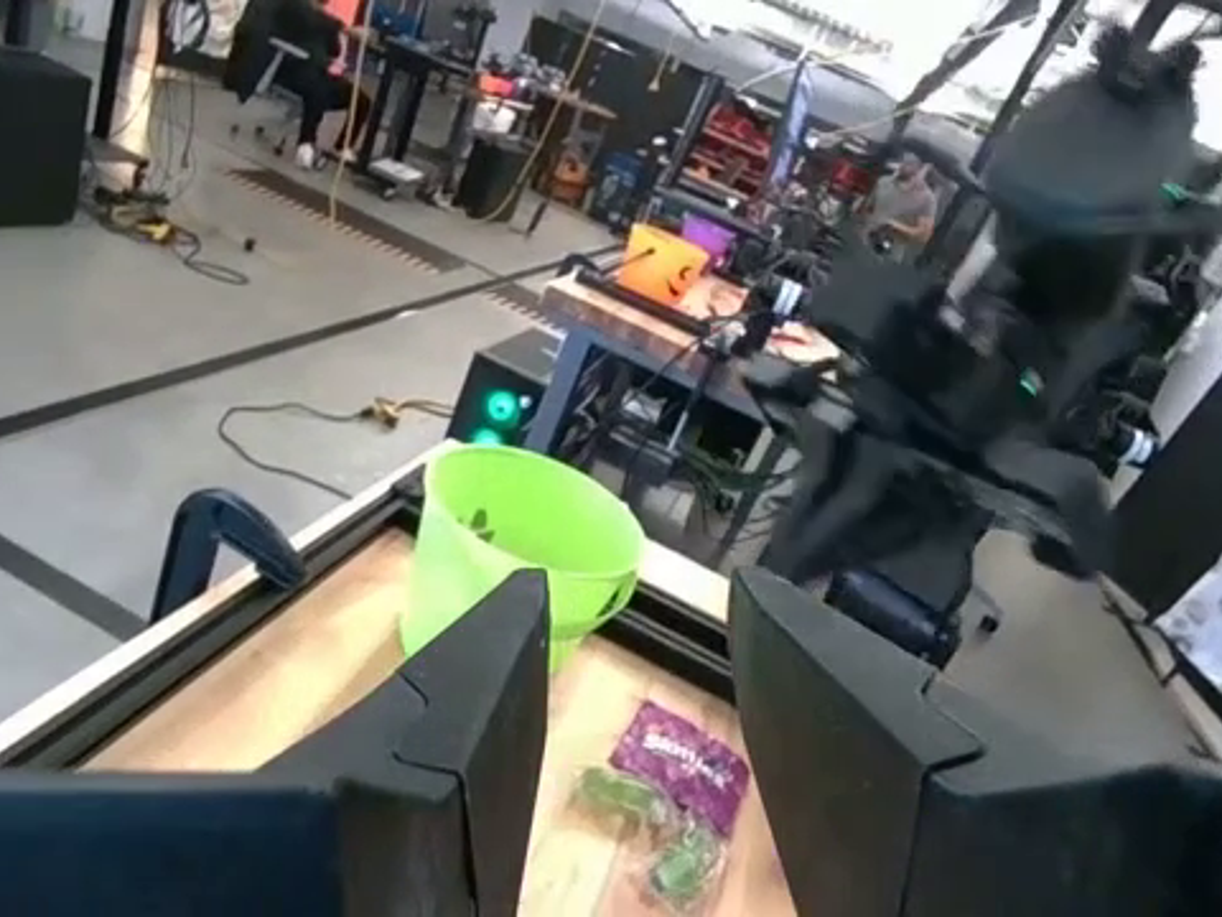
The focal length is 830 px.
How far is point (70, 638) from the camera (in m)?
1.512
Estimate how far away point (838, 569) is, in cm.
34.9
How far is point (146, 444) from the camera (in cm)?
218.4
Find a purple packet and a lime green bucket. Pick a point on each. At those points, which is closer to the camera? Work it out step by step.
Purple packet: pixel (665, 752), depth ~ 52.5 cm
Lime green bucket: pixel (520, 513), depth ~ 58.8 cm
Depths: 52.5 < 58.8
Closer: purple packet
